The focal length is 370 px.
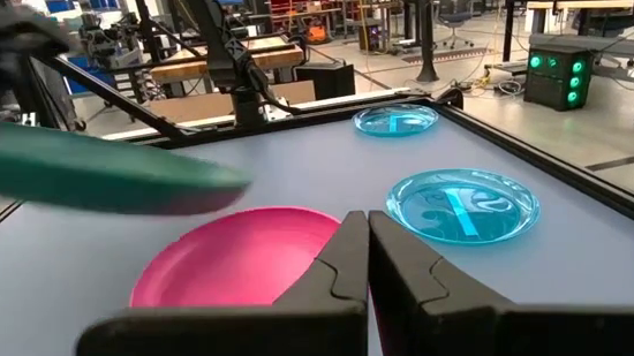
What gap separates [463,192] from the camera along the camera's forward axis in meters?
0.441

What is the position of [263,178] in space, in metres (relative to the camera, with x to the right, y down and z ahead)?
(-0.079, 0.000, 0.555)

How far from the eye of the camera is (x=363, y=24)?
454.3 centimetres

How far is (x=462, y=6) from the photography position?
4220 millimetres

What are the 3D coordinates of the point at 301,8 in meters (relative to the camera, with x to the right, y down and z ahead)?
(-0.176, -1.956, 4.278)

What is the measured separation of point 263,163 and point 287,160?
0.039 metres

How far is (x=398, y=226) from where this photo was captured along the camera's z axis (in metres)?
0.094

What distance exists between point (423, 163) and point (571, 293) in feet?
0.908

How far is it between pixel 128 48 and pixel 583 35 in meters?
4.078

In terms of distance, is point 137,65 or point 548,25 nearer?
point 137,65

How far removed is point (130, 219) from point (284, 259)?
24.5cm

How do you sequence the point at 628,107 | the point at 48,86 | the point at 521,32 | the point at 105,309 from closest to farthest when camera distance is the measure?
the point at 105,309
the point at 48,86
the point at 628,107
the point at 521,32

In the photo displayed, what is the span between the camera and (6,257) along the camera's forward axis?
437 millimetres

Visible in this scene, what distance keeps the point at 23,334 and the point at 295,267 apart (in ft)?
0.773

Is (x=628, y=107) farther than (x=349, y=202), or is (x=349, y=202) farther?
(x=628, y=107)

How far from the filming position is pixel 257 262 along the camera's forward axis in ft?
1.194

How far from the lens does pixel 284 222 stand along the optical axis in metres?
0.400

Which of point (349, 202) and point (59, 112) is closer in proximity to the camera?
point (349, 202)

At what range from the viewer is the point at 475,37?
4949 millimetres

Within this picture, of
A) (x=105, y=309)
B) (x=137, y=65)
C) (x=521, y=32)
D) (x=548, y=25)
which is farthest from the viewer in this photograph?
(x=521, y=32)

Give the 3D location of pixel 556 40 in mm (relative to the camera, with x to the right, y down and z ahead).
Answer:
(2321, -1330, 3510)

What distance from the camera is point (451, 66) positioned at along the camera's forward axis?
15.533ft

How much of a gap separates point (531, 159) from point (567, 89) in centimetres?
359.4
